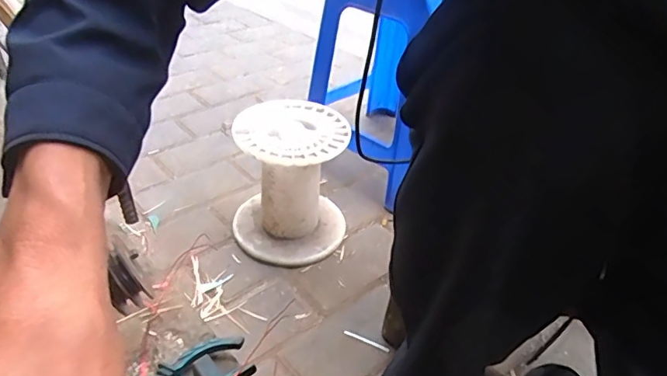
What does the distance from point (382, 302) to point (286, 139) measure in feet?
1.060

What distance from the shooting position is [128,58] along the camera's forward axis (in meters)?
0.258

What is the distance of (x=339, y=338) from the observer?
80.4cm

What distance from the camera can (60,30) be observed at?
0.242 metres

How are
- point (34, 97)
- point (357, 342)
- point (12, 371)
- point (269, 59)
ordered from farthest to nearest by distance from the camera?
point (269, 59) → point (357, 342) → point (34, 97) → point (12, 371)

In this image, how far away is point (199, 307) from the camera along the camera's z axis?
83.3 cm

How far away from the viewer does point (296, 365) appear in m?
0.768

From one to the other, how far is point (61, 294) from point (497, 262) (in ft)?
0.632

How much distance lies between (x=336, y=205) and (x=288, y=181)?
0.216 metres

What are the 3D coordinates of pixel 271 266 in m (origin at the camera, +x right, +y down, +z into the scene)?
(-0.115, 0.146, 0.917)

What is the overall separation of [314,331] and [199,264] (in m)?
0.252

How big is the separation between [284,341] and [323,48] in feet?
1.957

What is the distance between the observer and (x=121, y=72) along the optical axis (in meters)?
0.252

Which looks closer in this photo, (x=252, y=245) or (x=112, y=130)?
(x=112, y=130)

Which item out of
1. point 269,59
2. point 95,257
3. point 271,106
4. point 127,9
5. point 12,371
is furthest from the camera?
point 269,59

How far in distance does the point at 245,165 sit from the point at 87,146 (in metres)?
0.980

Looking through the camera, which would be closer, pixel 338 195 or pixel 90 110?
pixel 90 110

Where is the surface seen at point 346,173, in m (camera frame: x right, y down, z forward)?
(0.030, -0.033, 1.169)

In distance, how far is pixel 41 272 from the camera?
191 millimetres

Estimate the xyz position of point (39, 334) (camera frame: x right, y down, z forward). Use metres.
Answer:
(-0.110, 0.055, 0.181)

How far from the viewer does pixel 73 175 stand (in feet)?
0.696

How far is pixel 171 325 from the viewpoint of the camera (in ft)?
1.917

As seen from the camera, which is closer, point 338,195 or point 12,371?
point 12,371
